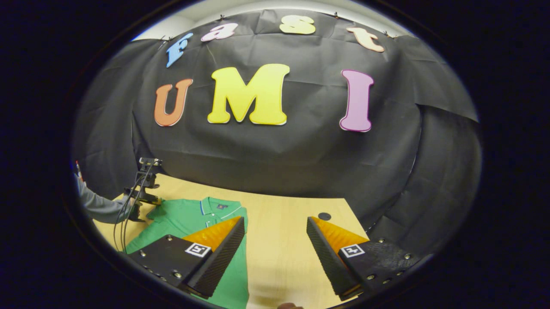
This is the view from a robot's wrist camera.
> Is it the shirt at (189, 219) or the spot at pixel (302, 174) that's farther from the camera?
The spot at pixel (302, 174), by depth.
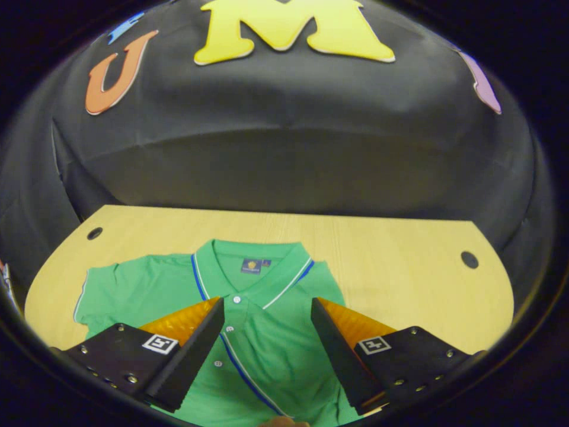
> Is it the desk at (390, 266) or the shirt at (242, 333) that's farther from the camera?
The desk, by depth.
